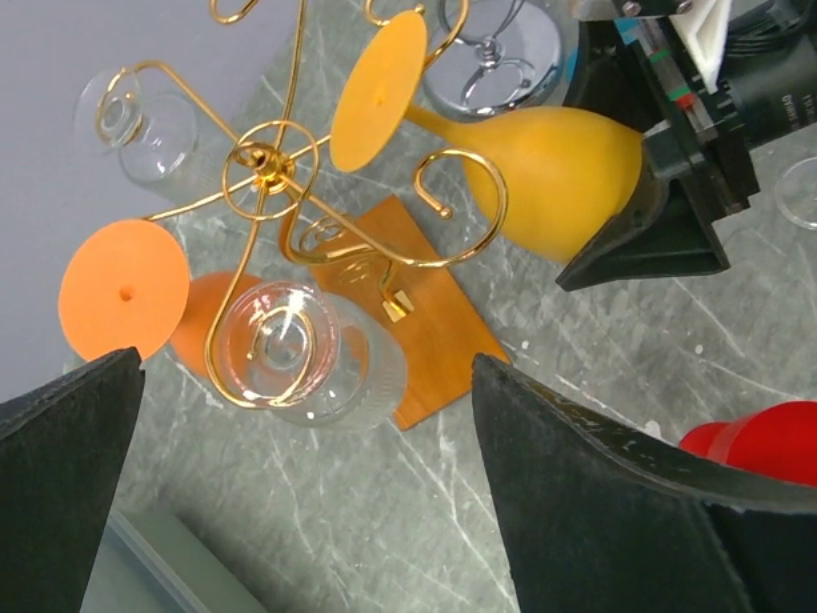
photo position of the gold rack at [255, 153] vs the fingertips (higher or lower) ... higher
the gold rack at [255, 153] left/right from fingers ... 3 cm left
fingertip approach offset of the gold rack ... 16 cm
